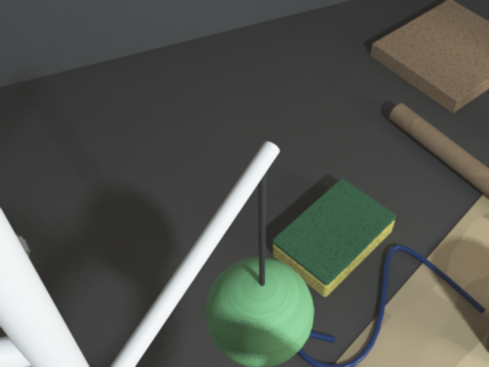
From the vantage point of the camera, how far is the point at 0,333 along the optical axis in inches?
23.52

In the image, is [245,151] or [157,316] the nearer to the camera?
[157,316]

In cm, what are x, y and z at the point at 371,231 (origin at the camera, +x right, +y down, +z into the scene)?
(13.0, 4.9, 62.7)

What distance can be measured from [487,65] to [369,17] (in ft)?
0.623

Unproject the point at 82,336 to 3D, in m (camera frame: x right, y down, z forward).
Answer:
(-0.157, 0.147, 0.594)

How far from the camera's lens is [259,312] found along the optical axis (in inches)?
13.69

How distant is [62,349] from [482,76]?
721 millimetres

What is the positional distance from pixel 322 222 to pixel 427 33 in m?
0.356

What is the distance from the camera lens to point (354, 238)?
623mm

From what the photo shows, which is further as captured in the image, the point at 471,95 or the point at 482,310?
the point at 471,95

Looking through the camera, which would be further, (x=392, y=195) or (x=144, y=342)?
(x=392, y=195)

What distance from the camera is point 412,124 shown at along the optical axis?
0.726 metres

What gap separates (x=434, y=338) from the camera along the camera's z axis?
0.583 meters

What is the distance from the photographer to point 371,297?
2.011 feet

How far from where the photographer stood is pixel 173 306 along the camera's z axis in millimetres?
246

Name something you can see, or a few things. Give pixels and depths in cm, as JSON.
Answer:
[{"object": "sponge", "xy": [333, 236], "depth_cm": 62.4}]

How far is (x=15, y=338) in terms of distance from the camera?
0.165 metres

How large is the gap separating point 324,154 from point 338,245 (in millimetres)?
149
